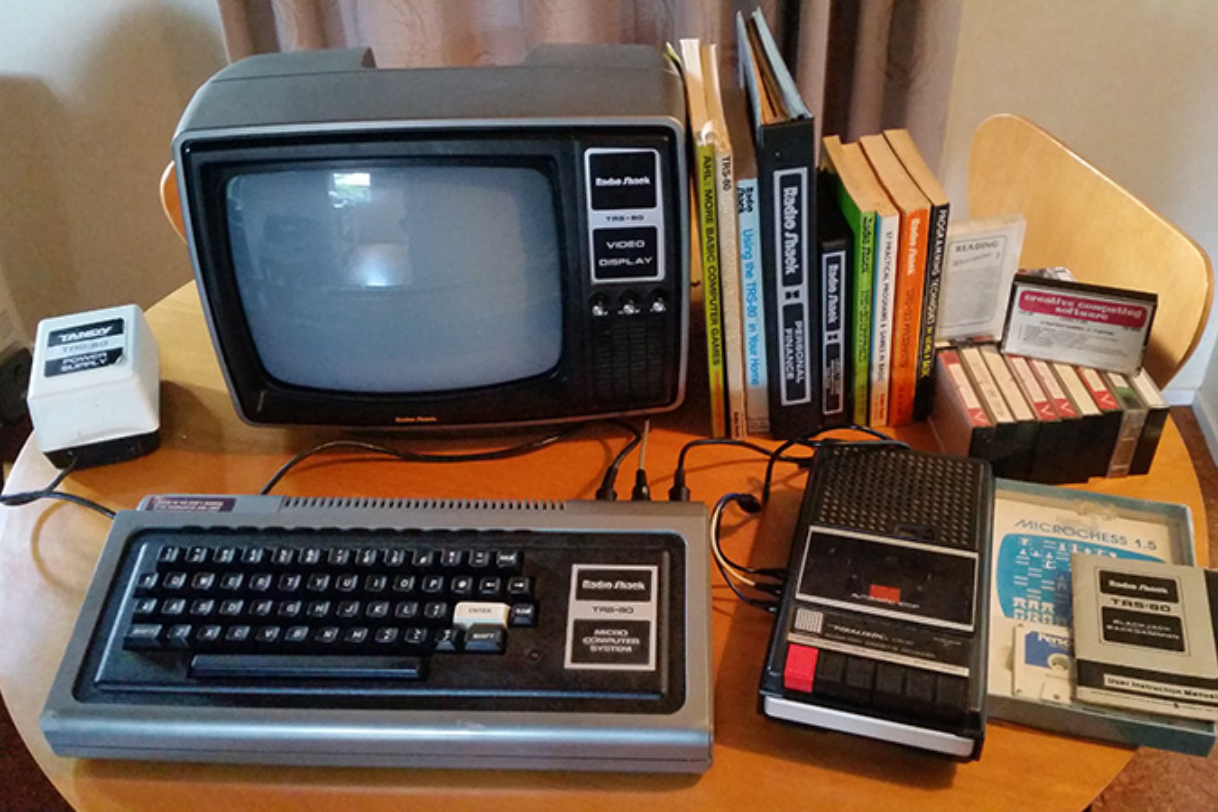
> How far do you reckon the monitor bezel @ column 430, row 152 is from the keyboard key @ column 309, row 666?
37.6 cm
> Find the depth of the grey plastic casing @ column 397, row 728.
90.1 cm
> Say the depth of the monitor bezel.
102.4 cm
